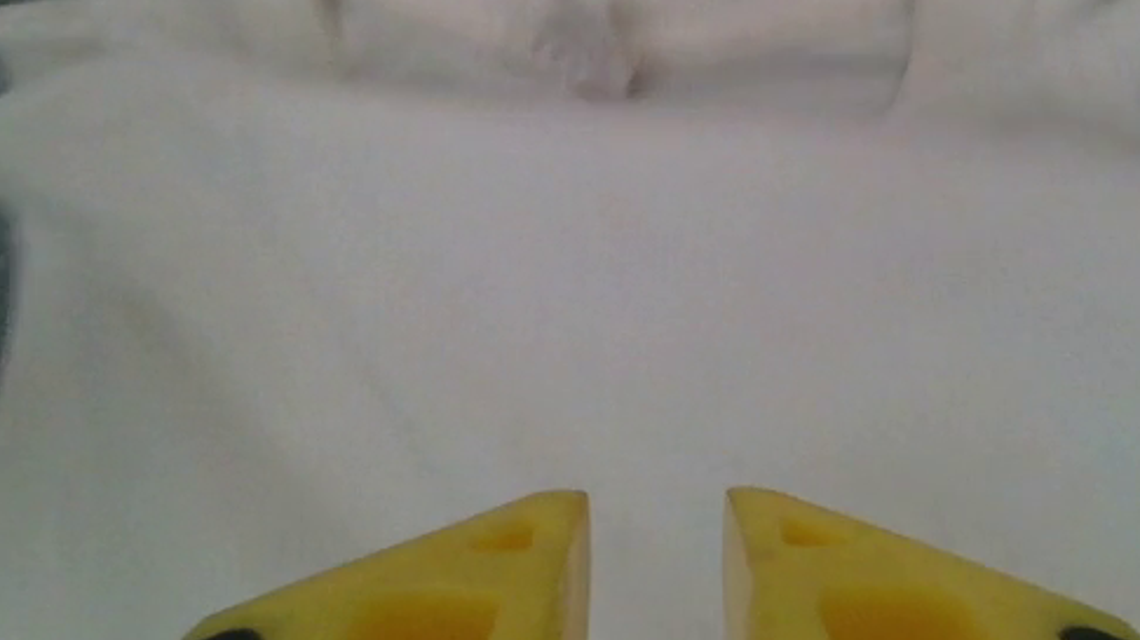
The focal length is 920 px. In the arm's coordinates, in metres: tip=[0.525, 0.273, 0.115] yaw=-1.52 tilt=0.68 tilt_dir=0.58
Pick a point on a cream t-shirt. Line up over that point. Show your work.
Cream t-shirt: pixel (601, 266)
Where the gripper would land: (822, 429)
Error right in the image ≈ -0.043 m
Error up in the image ≈ 0.030 m
Image right, in the arm's axes = (cos(yaw), sin(yaw)) = (cos(-1.52), sin(-1.52)) = (0.051, -0.999)
Image up, in the arm's axes = (-sin(yaw), cos(yaw)) = (0.999, 0.051)
Move = error right × image right + error up × image up = -0.043 × (0.051, -0.999) + 0.030 × (0.999, 0.051) = (0.028, 0.044) m
Target = tip + move = (0.525, 0.273) + (0.028, 0.044) = (0.553, 0.317) m
Length of the move = √(0.028² + 0.044²) = 0.052 m
Already lined up (within 0.02 m)? 0.052 ≥ 0.02, so no
